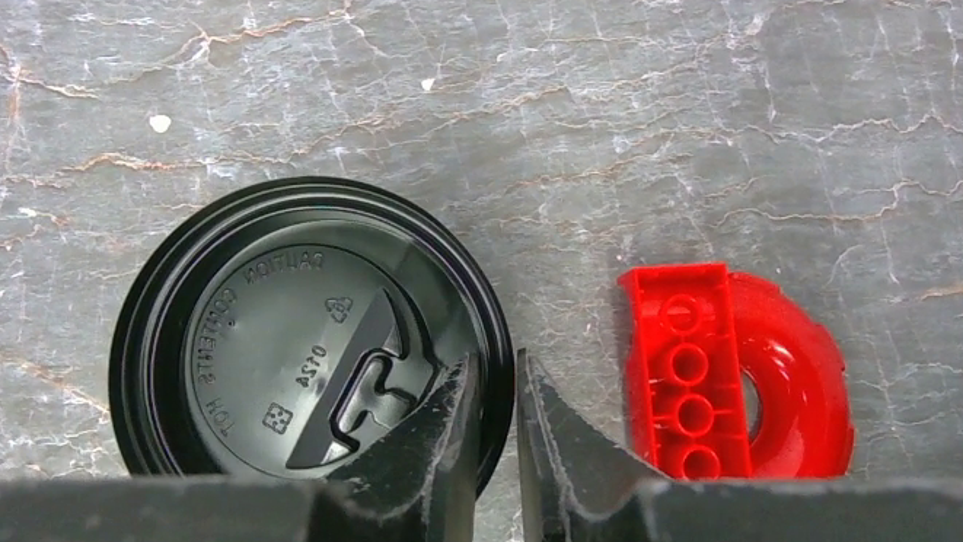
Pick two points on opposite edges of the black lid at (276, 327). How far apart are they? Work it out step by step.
Actual size ≈ 9.4 cm
Edges: (119, 320), (509, 339)
Size in the image = √((509 − 119)² + (339 − 320)²) = 390 px
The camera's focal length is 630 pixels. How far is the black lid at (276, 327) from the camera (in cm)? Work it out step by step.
Depth = focal length × actual size ÷ size in the image = 630 × 9.4 ÷ 390 = 15.2 cm
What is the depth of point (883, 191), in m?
0.233
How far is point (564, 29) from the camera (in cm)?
23.8
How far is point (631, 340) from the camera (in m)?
0.208
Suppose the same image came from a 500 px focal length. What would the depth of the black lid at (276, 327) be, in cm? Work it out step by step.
Depth = focal length × actual size ÷ size in the image = 500 × 9.4 ÷ 390 = 12.1 cm
